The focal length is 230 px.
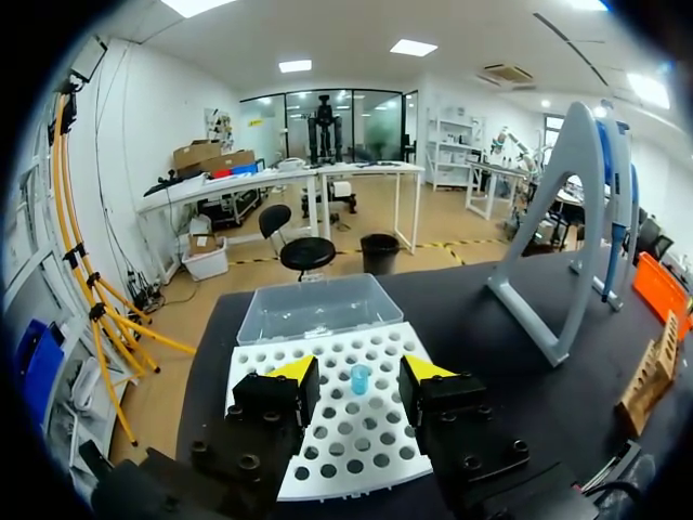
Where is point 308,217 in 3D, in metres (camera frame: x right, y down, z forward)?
(-0.628, -0.681, 2.779)

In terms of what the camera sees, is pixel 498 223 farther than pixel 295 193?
No

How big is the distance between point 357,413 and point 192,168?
3.04m

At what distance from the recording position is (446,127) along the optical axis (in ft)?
12.05

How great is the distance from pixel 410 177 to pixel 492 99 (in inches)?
112.95

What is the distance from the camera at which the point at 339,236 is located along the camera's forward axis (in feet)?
7.52

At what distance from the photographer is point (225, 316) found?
0.26 m

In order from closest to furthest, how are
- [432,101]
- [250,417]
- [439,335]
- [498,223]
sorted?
[250,417], [439,335], [498,223], [432,101]

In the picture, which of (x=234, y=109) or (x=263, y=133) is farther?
(x=263, y=133)

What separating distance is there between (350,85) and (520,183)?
4213 mm

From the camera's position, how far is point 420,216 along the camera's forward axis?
9.228ft

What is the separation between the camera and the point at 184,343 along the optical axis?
42.20 inches

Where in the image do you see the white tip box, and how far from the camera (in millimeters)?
[326, 423], 100 millimeters

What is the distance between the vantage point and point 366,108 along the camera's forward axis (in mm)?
4500

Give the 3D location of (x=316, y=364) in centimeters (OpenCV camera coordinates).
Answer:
(-2.1, 4.8, 11.1)

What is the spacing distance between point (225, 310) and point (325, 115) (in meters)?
2.85

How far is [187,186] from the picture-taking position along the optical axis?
4.113 ft

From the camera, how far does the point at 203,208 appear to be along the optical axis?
2247mm
